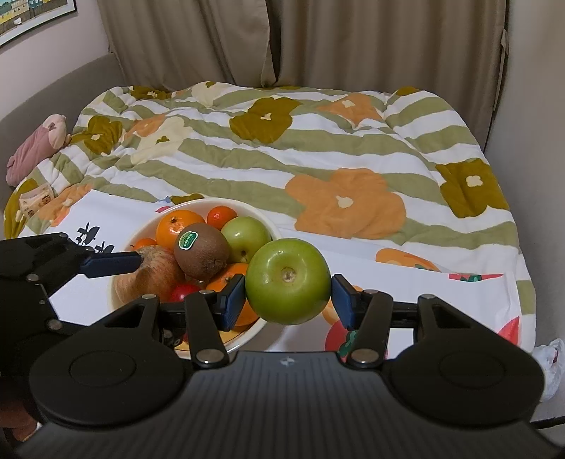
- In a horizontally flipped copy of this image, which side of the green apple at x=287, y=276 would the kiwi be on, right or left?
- Right
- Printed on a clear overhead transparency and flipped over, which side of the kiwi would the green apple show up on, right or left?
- Left
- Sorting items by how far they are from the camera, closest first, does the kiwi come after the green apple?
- Yes
